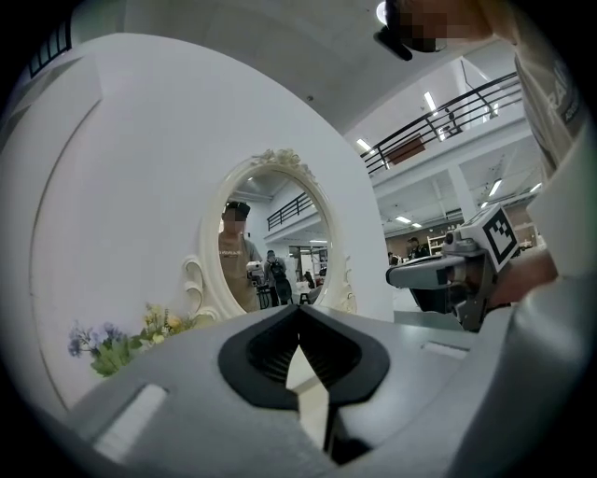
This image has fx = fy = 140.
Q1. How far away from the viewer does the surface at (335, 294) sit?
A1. The surface at (335, 294) sits about 55.8 cm away.

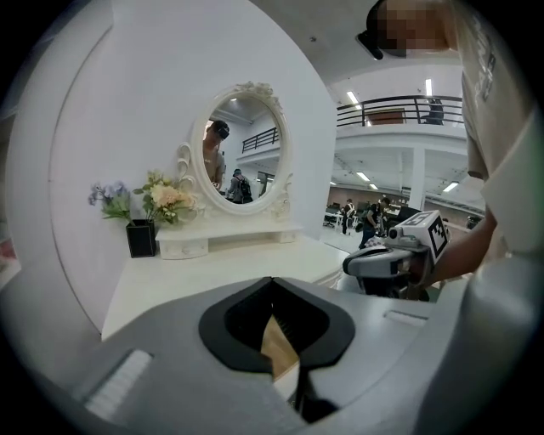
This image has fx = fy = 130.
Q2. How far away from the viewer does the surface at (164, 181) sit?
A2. The surface at (164, 181) sits about 38.6 cm away.

